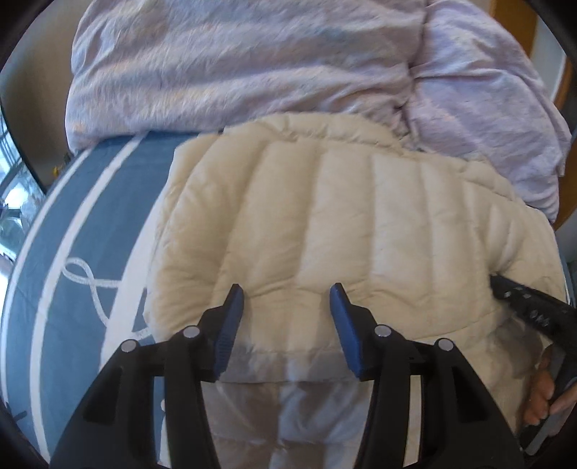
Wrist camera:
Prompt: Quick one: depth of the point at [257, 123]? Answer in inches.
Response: roughly 9 inches

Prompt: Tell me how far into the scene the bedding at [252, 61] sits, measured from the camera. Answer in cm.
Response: roughly 21 centimetres

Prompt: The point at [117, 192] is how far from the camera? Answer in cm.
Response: roughly 21 centimetres

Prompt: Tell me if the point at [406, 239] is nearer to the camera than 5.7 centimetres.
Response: no

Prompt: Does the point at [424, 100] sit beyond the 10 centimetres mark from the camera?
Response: yes

